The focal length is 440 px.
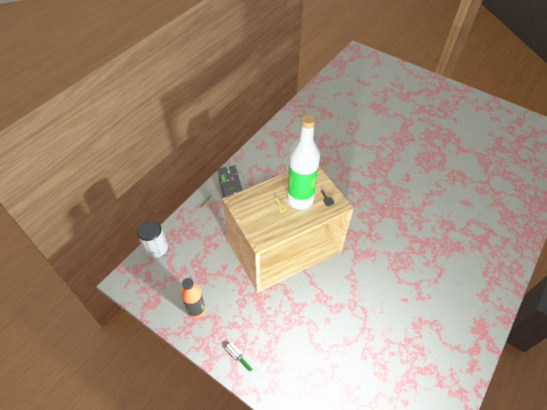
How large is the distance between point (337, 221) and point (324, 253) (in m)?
0.128

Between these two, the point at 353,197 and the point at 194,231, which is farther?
the point at 353,197

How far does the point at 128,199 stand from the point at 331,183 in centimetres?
88.3

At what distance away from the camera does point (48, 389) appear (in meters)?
1.887

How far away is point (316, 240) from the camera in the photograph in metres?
1.432

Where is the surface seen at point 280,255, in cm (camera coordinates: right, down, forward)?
(2.3, 16.0, 139.8)

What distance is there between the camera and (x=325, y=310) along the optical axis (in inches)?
51.19

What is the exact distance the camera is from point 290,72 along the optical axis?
7.922 feet

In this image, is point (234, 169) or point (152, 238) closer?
point (152, 238)

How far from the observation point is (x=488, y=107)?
1.846 m

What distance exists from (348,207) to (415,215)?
39.2 cm

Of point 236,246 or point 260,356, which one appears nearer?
point 260,356

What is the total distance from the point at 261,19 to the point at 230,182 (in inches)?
34.10

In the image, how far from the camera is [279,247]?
1414 millimetres

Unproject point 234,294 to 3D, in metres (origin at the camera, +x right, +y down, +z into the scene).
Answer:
(-0.117, 0.272, 1.326)

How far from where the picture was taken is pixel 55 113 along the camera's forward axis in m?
1.275

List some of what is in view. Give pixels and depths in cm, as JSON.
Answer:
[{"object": "box", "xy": [229, 180], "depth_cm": 149.3}, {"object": "bottle", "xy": [192, 298], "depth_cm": 118.1}, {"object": "screwdriver", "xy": [237, 354], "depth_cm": 119.8}]

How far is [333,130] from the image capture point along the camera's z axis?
1.751 meters
